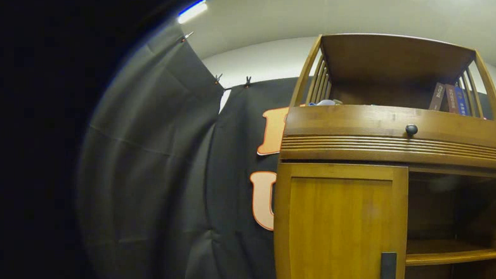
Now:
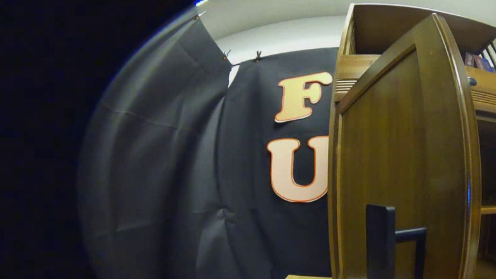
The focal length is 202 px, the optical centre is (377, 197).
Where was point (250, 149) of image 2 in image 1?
[236, 178]
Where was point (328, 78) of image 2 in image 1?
hidden
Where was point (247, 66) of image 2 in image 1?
[237, 92]
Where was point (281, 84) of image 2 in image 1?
[265, 114]
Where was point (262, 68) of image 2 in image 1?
[250, 95]
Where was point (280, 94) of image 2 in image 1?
[263, 126]
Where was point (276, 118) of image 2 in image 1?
[259, 150]
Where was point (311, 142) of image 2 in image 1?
hidden
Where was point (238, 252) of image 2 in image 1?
[222, 269]
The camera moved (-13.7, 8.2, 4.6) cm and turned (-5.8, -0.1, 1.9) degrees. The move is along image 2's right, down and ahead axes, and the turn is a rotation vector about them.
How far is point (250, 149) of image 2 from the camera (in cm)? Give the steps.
Same point in image 1: (236, 178)
Lens distortion: too large to triangulate
Depth ~ 86.6 cm
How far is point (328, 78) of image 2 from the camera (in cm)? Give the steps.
Same point in image 1: hidden, so can't triangulate
Depth ~ 85.0 cm
